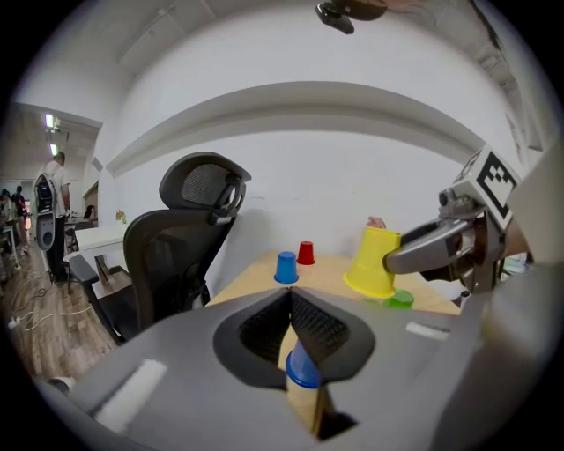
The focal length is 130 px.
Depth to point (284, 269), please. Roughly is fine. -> Somewhere near 0.35 meters.
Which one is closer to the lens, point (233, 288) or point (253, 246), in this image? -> Point (233, 288) is closer to the camera.
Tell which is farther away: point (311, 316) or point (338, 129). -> That would be point (338, 129).
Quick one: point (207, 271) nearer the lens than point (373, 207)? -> no
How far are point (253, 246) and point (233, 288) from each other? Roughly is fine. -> Estimated: 0.36 meters.
